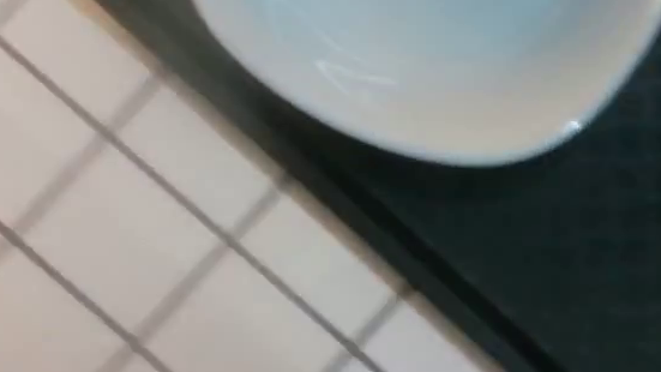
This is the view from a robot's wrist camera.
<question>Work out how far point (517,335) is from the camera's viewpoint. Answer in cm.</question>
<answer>Somewhere near 31.0 cm.</answer>
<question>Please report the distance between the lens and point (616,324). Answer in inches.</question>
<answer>The depth is 12.0 in.</answer>
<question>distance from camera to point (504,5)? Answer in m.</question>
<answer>Close to 0.313 m.</answer>
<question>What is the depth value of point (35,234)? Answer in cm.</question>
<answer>Its depth is about 33.8 cm.</answer>
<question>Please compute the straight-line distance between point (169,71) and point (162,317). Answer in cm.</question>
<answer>It comes to 7.4 cm.</answer>
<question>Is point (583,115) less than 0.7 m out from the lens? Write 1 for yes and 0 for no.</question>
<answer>1</answer>
